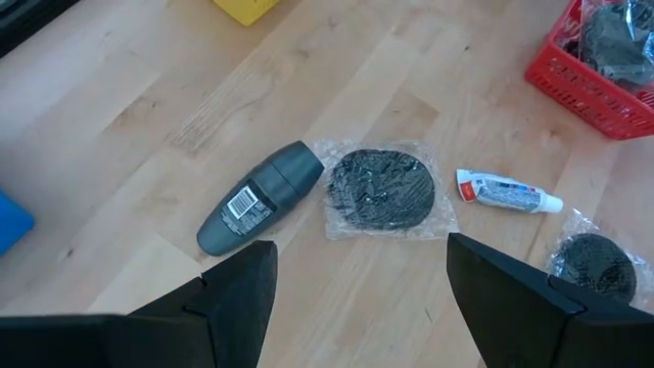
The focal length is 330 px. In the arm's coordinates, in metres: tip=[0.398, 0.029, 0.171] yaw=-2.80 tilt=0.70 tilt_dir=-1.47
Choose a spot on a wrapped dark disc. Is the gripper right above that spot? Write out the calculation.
Wrapped dark disc: pixel (380, 189)
Spot straight below the gripper: (301, 278)
Offset right in the image ≈ 0.068 m
Offset up in the image ≈ 0.077 m
Image right, in the arm's axes = (cos(yaw), sin(yaw)) = (cos(-2.80), sin(-2.80)) = (-0.942, -0.335)
Image up, in the arm's axes = (-sin(yaw), cos(yaw)) = (0.335, -0.942)
Move = offset right * image right + offset up * image up = 0.068 * (-0.942, -0.335) + 0.077 * (0.335, -0.942) = (-0.038, -0.095) m
Target = tip + move = (0.398, 0.029) + (-0.038, -0.095) = (0.360, -0.066) m
Distance to move = sqrt((-0.038)^2 + (-0.095)^2) = 0.102 m
Lined up (within 0.02 m)? 0.102 >= 0.02, so no
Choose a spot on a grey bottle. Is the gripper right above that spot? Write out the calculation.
Grey bottle: pixel (261, 194)
Spot straight below the gripper: (301, 278)
Offset right in the image ≈ -0.036 m
Offset up in the image ≈ 0.059 m
Image right, in the arm's axes = (cos(yaw), sin(yaw)) = (cos(-2.80), sin(-2.80)) = (-0.942, -0.335)
Image up, in the arm's axes = (-sin(yaw), cos(yaw)) = (0.335, -0.942)
Move = offset right * image right + offset up * image up = -0.036 * (-0.942, -0.335) + 0.059 * (0.335, -0.942) = (0.054, -0.044) m
Target = tip + move = (0.398, 0.029) + (0.054, -0.044) = (0.452, -0.015) m
Distance to move = sqrt(0.054^2 + (-0.044)^2) = 0.070 m
Lined up (within 0.02 m)? 0.070 >= 0.02, so no
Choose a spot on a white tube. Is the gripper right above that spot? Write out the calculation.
White tube: pixel (508, 192)
Spot straight below the gripper: (301, 278)
Offset right in the image ≈ 0.186 m
Offset up in the image ≈ 0.076 m
Image right, in the arm's axes = (cos(yaw), sin(yaw)) = (cos(-2.80), sin(-2.80)) = (-0.942, -0.335)
Image up, in the arm's axes = (-sin(yaw), cos(yaw)) = (0.335, -0.942)
Move = offset right * image right + offset up * image up = 0.186 * (-0.942, -0.335) + 0.076 * (0.335, -0.942) = (-0.150, -0.134) m
Target = tip + move = (0.398, 0.029) + (-0.150, -0.134) = (0.248, -0.105) m
Distance to move = sqrt((-0.150)^2 + (-0.134)^2) = 0.201 m
Lined up (within 0.02 m)? 0.201 >= 0.02, so no
